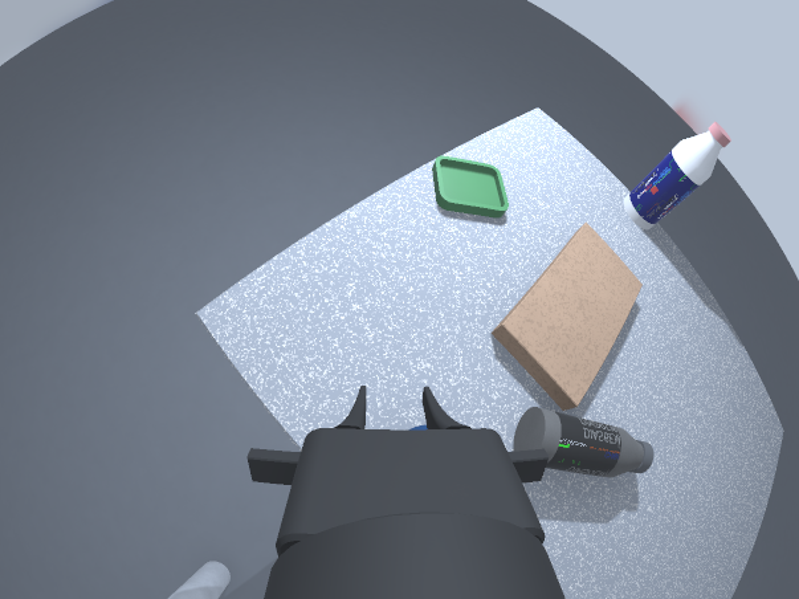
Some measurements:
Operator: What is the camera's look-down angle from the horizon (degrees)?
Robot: 63
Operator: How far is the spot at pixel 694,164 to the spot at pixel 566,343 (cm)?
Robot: 28.9
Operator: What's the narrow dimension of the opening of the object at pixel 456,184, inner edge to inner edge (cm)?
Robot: 5.6
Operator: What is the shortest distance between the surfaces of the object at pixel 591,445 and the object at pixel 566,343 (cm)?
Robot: 1.0
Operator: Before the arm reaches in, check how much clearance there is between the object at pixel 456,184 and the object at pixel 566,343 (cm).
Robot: 7.0
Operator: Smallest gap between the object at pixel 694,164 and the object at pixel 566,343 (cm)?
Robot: 12.1
